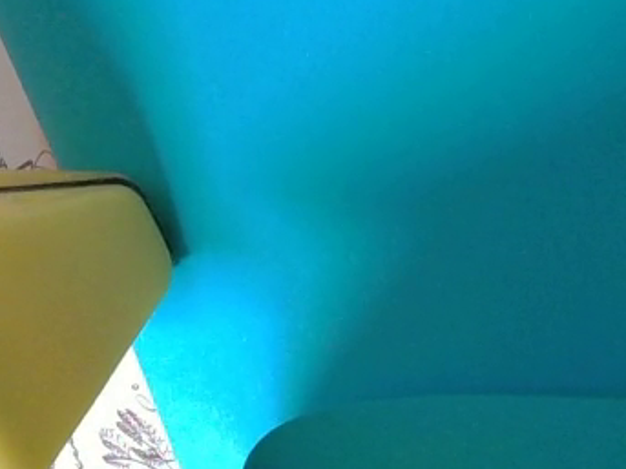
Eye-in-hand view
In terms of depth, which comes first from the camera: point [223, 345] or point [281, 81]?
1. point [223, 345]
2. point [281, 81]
2

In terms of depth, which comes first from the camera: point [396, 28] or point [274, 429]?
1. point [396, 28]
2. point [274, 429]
1

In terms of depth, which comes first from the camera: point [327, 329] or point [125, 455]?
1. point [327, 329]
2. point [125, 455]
1

